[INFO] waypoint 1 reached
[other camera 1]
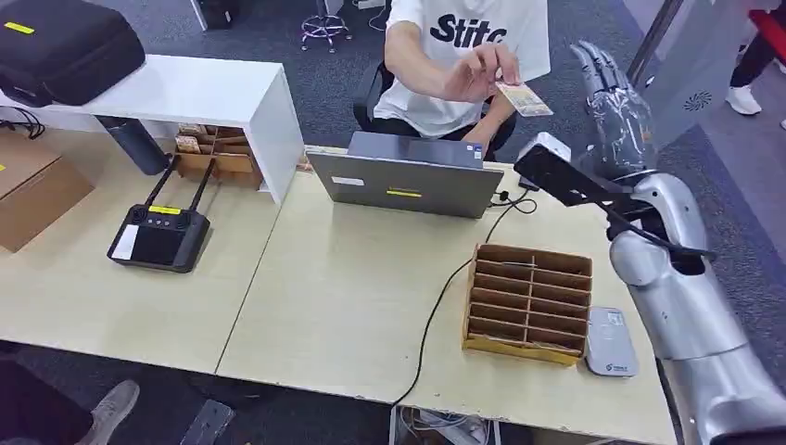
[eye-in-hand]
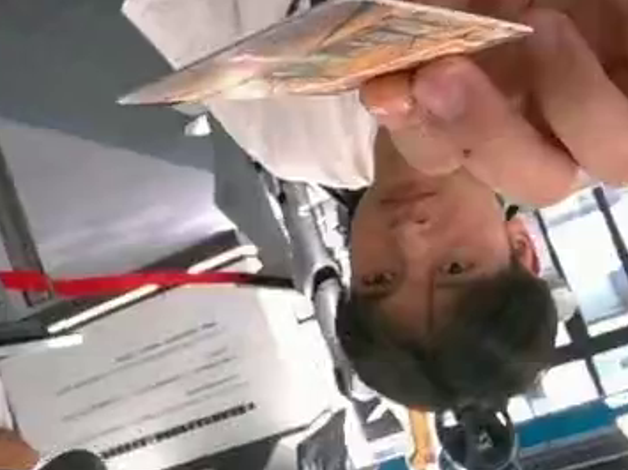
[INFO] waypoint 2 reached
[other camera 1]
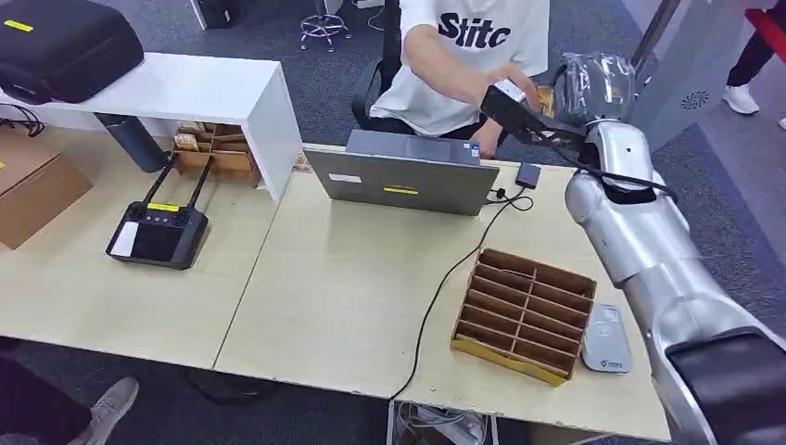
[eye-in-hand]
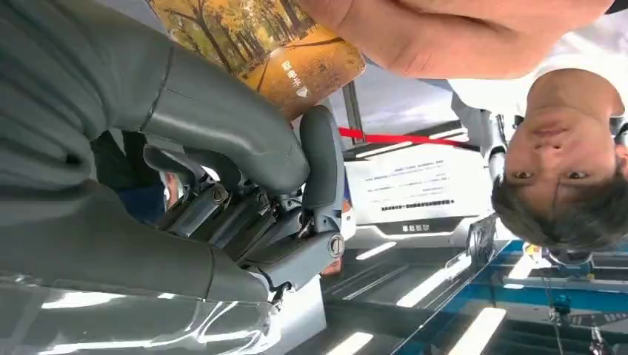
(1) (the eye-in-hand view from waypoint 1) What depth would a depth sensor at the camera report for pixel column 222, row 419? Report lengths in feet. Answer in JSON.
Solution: {"answer_ft": 24.3}
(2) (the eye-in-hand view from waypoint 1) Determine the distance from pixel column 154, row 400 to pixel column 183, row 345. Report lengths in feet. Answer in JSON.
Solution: {"answer_ft": 2.1}
